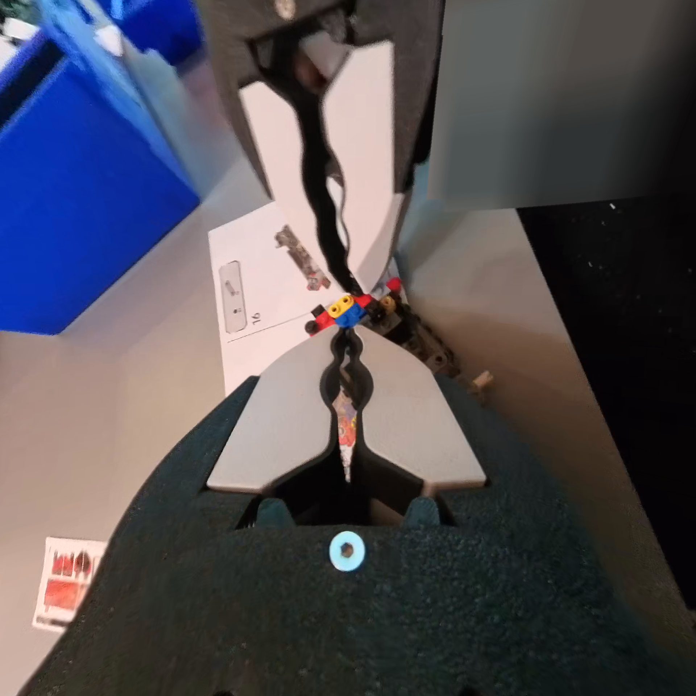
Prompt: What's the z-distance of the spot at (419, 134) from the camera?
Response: About 0.098 meters

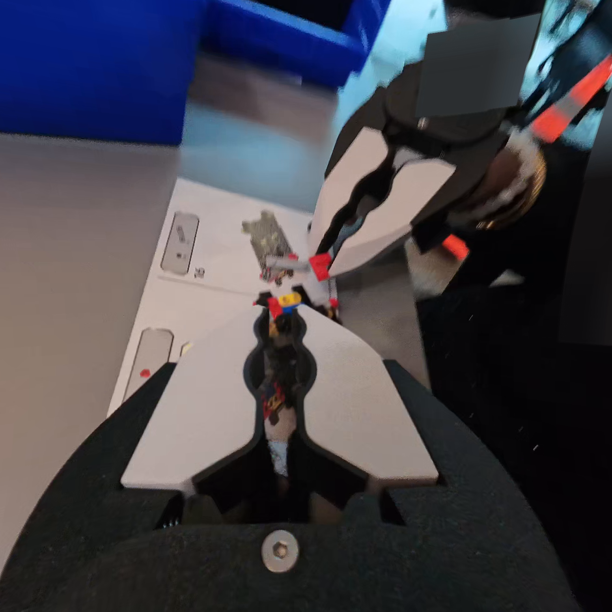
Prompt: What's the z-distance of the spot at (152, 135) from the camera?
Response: About 0.254 meters

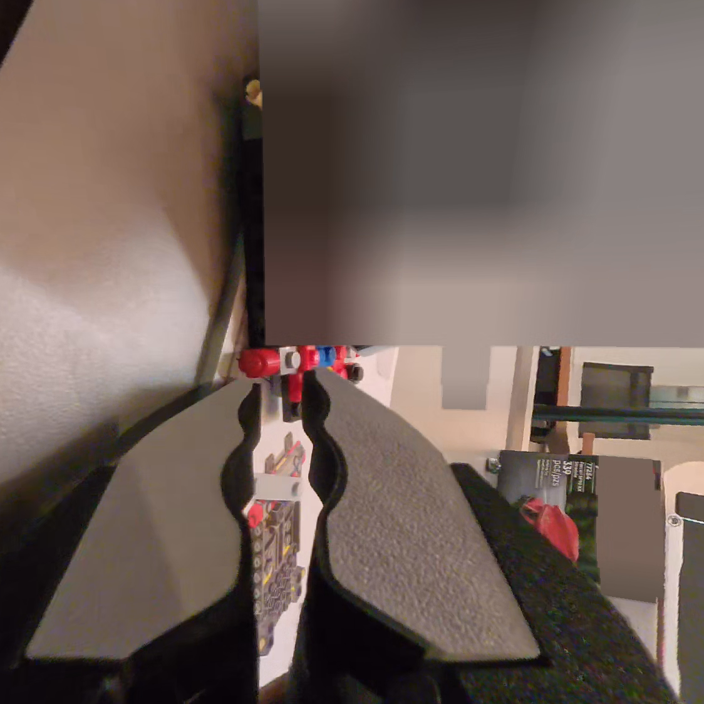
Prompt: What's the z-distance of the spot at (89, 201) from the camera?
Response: About 0.099 meters

